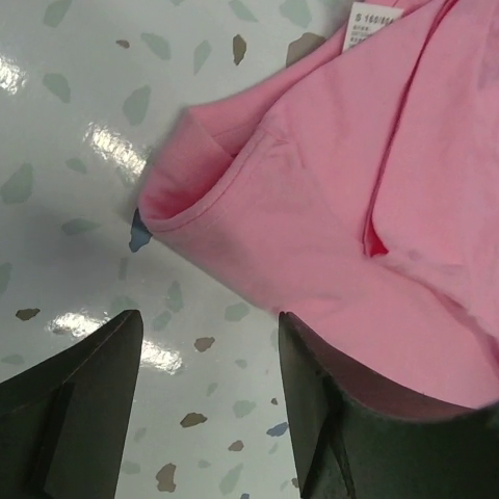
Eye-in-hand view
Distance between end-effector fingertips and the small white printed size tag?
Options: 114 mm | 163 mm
163 mm
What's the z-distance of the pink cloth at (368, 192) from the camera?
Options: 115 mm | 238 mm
238 mm
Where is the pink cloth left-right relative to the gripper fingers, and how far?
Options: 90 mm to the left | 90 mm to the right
90 mm to the right
